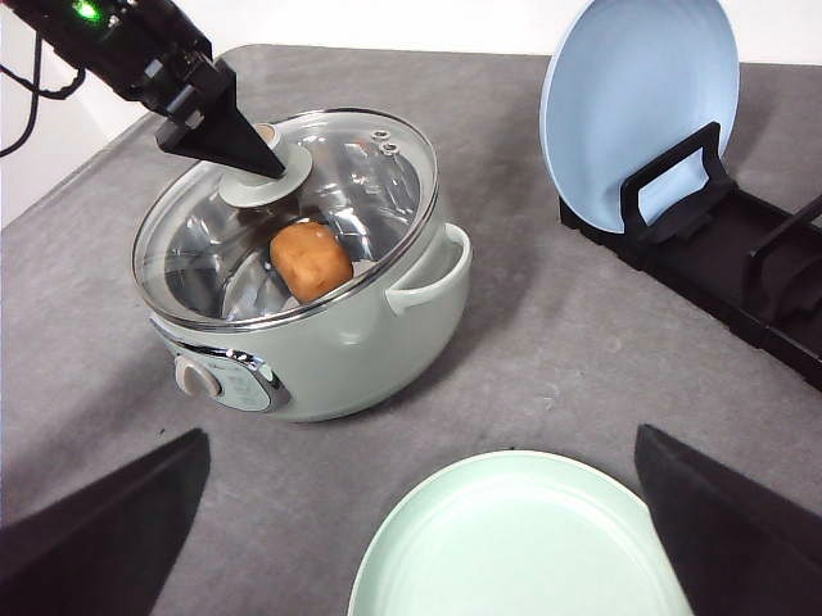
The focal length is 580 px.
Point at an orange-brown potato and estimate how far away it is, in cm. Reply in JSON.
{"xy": [310, 257], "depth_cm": 45.5}
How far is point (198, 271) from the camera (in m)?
0.478
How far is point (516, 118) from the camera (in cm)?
68.0
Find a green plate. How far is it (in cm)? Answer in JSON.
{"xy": [520, 533], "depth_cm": 37.0}
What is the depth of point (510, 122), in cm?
68.0
